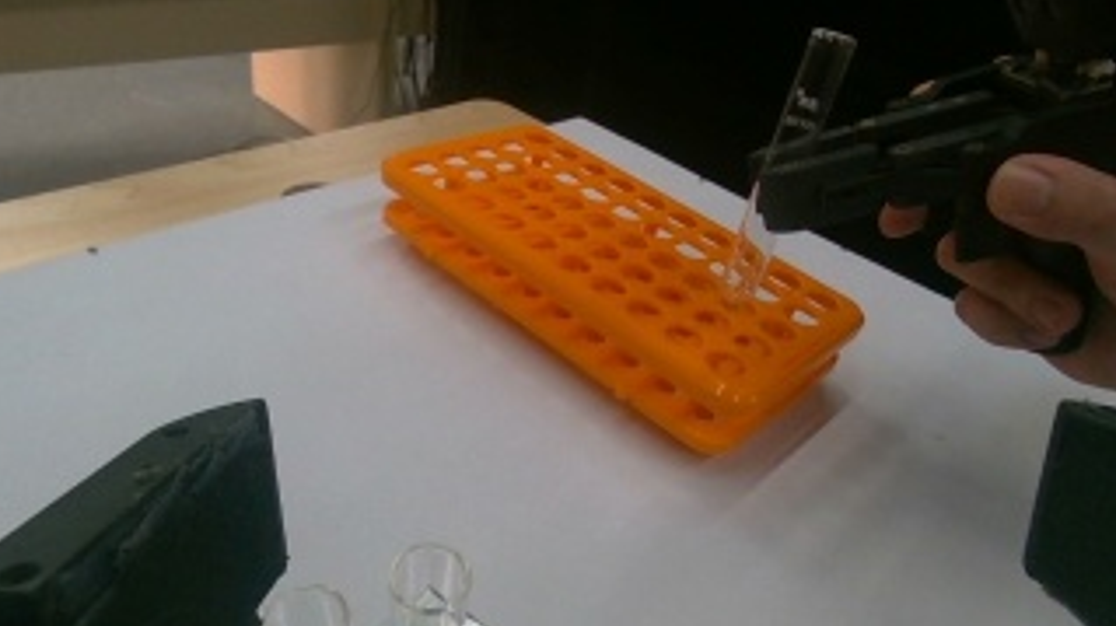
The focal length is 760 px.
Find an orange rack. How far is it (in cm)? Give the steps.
Location: (561, 239)
Edges: (391, 159), (802, 391)
Size in the image = sqrt((802 - 391)**2 + (391 - 159)**2) = 472 px
Actual size ~ 24.6 cm
Distance from the camera = focal length * actual size / size in the image = 760 * 24.6 / 472 = 39.6 cm
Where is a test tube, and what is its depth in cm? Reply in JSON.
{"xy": [827, 47], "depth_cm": 24.4}
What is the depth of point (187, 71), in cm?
223.3
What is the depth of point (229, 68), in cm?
230.4
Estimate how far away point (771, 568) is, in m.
0.305
